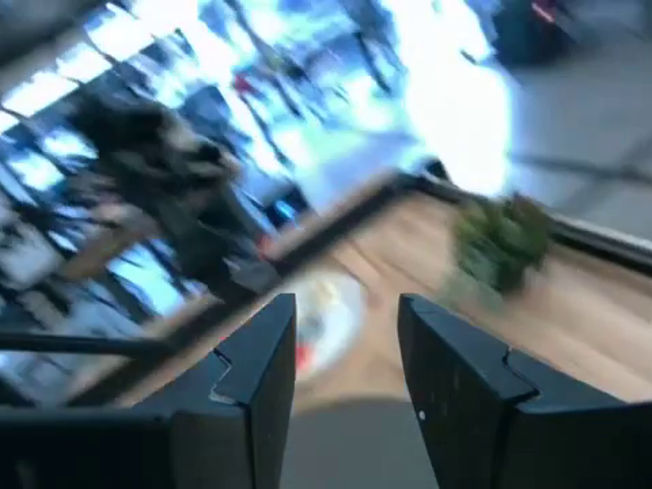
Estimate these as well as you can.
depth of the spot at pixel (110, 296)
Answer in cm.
177.3 cm from the camera.
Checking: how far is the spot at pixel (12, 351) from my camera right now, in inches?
Maybe 24.2 in.
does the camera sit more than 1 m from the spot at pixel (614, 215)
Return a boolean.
True
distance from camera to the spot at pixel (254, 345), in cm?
The camera is 7.7 cm from the spot at pixel (254, 345).
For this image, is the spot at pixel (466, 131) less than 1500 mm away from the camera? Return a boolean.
False
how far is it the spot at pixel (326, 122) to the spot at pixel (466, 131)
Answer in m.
Straight line: 1.725 m.
